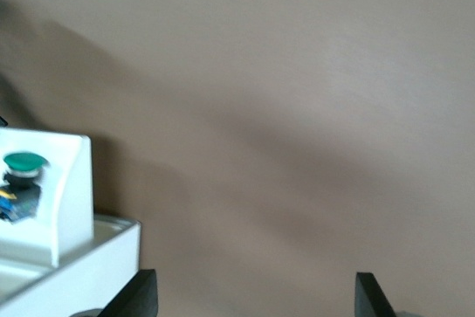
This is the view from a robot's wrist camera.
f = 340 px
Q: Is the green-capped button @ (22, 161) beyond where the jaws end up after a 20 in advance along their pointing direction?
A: no
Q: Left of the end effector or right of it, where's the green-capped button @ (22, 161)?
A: left
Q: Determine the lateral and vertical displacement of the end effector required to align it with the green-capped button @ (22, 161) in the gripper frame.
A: left: 11.8 in, up: 1.1 in
